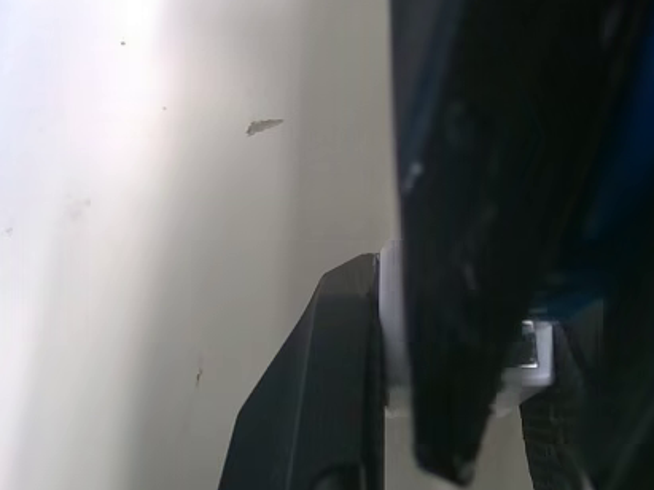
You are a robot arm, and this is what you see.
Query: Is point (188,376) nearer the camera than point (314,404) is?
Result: Nope.
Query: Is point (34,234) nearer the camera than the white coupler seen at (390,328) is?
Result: Nope.
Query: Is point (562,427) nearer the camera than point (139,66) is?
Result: Yep.
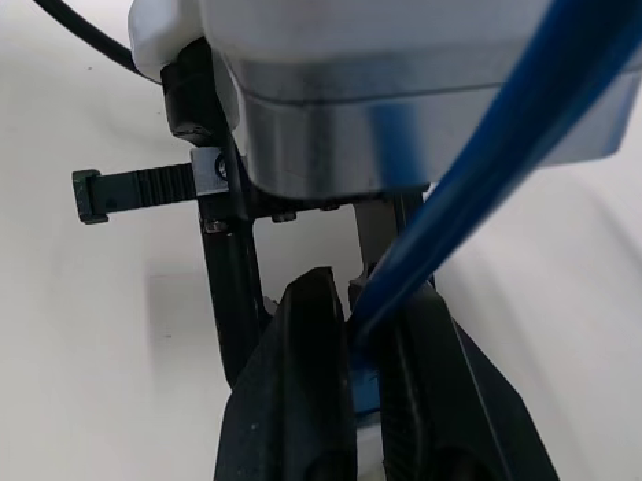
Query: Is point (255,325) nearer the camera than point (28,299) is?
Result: Yep.
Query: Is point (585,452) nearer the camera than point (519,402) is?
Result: Nope.
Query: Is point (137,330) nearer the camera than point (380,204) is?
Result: Nope.
